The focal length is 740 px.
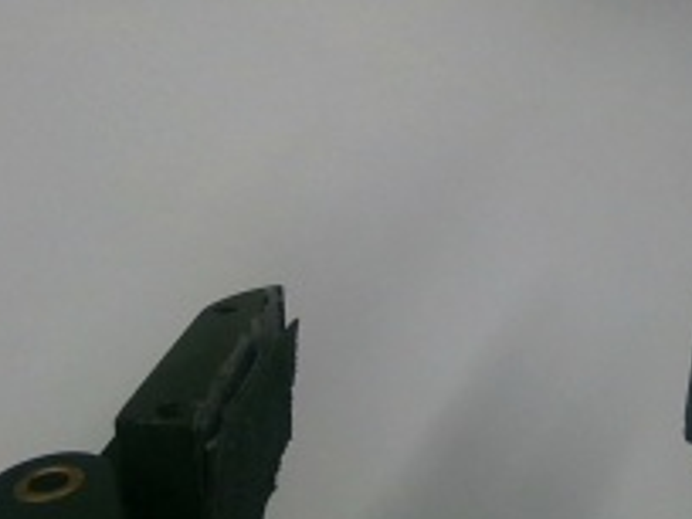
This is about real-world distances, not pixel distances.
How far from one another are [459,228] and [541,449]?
0.069m

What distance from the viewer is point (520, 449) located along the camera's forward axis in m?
0.178

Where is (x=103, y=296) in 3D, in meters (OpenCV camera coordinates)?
(-0.065, 0.010, 0.207)

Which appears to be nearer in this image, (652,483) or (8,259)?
(652,483)

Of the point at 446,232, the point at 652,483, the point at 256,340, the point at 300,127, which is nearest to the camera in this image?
the point at 256,340

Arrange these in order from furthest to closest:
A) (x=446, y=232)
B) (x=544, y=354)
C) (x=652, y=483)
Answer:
(x=446, y=232) → (x=544, y=354) → (x=652, y=483)

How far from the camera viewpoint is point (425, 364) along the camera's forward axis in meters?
0.191

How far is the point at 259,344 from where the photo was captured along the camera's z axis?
0.089 m

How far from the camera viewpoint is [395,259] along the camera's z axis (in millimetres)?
209

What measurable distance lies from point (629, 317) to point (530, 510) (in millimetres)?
62

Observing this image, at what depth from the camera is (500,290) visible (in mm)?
203

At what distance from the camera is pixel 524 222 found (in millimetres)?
215

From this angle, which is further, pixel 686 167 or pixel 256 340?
pixel 686 167

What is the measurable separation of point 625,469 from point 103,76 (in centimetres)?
20.1

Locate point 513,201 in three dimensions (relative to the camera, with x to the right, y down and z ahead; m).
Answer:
(0.051, -0.017, 0.219)

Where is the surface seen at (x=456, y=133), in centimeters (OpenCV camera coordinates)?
(3.6, -4.0, 23.4)

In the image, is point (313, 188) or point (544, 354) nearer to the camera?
point (544, 354)

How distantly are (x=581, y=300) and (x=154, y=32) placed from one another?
17.0cm

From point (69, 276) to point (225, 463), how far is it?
0.499ft

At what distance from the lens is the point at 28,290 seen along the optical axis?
20.9 centimetres

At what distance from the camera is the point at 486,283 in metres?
0.204

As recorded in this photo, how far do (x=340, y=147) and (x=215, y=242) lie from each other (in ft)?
0.163

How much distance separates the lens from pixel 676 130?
9.14 inches
